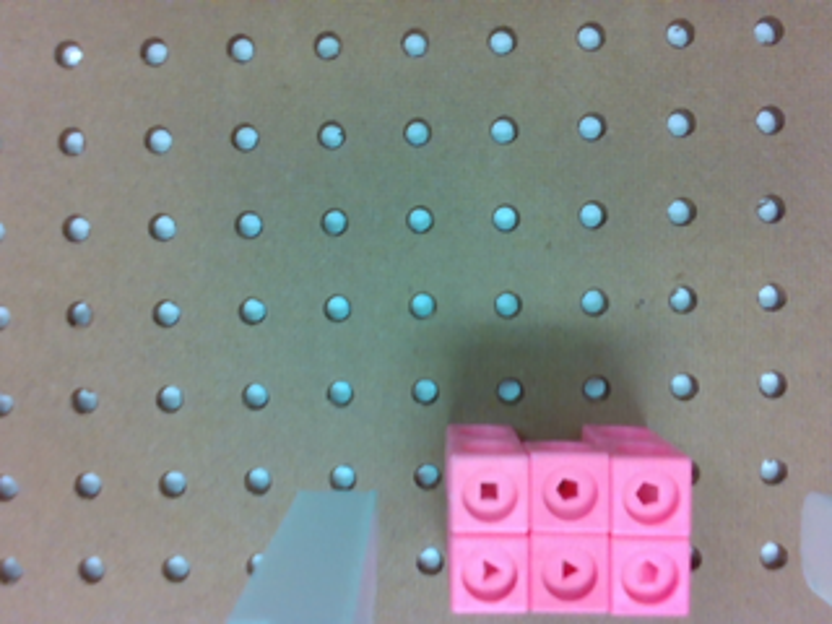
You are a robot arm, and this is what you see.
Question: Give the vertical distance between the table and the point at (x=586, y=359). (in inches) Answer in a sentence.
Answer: The point at (x=586, y=359) is 0.0 inches above the table.

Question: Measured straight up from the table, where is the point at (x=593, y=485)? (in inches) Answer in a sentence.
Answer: The point at (x=593, y=485) is 1.6 inches above the table.

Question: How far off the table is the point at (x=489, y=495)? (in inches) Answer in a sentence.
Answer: Measured up from the table, the point at (x=489, y=495) is at 1.5 inches.

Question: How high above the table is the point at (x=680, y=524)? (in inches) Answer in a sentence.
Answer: Relative to the table, the height of the point at (x=680, y=524) is 1.6 inches.

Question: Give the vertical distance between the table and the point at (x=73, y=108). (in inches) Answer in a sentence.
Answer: Relative to the table, the height of the point at (x=73, y=108) is 0.0 inches.

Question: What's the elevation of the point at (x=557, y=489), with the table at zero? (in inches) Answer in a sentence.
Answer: Relative to the table, the height of the point at (x=557, y=489) is 1.3 inches.

